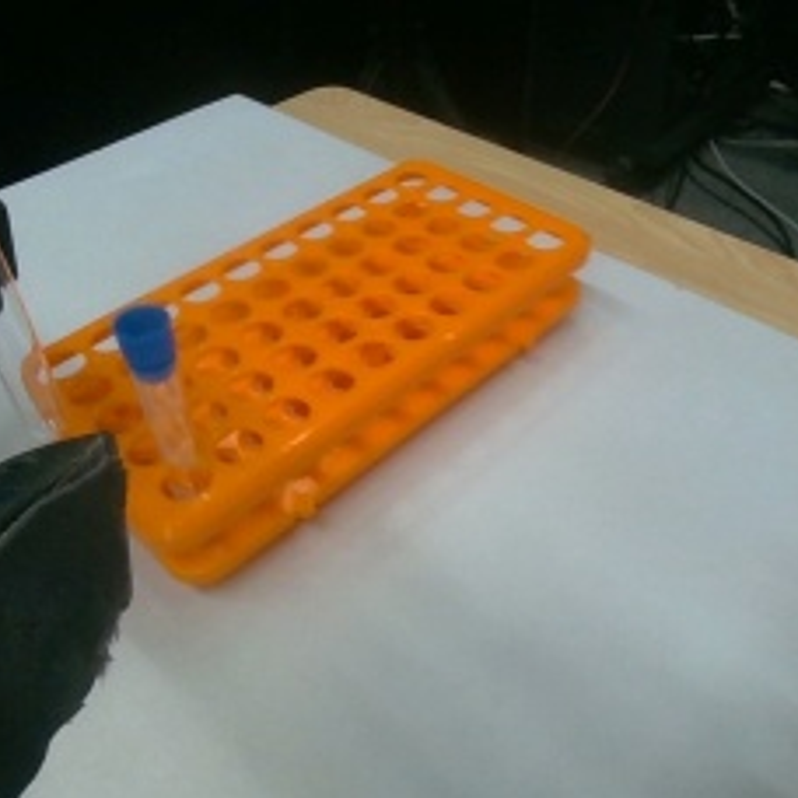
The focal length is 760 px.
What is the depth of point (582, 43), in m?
1.446
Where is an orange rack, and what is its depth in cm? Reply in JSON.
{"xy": [372, 306], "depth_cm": 33.5}
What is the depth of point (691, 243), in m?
0.479
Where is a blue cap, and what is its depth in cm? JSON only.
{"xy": [145, 323], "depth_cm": 21.4}
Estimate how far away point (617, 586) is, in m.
0.283
